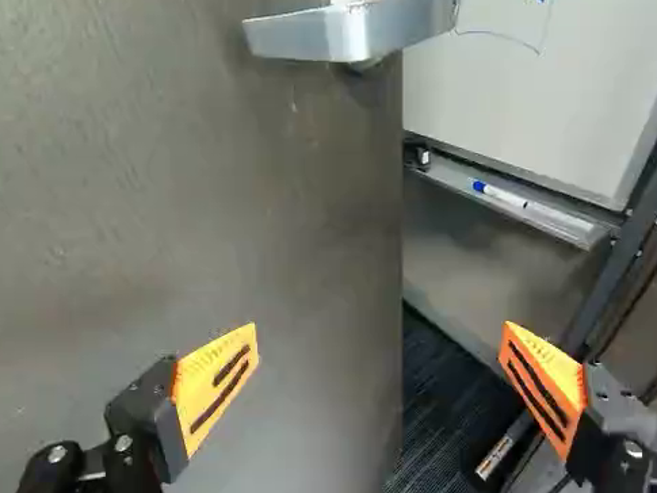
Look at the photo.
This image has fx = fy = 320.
Q1. Compute the depth of the whiteboard at column 537, row 41 in camera coordinates. Answer in mm.
A1. Approximately 479 mm

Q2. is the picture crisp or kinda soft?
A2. a bit soft and grainy

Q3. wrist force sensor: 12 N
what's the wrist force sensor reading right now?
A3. 12 N

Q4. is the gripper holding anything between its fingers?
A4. no, the fingers are open with nothing held between them.

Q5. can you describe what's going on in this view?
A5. a two-fingered gripper with orange fingertips is open in front of a big grey-brown panel with a silvery metal handle near the top. off to the right there's a whiteboard with a ledge under it holding a marker, and dark carpet on the floor below.

Q6. In this picture, how far from the camera is the marker tray at column 510, row 198 (mm)?
A6. Approximately 596 mm

Q7. depth from camera for pixel column 600, row 171
Answer in mm.
A7. Approximately 474 mm

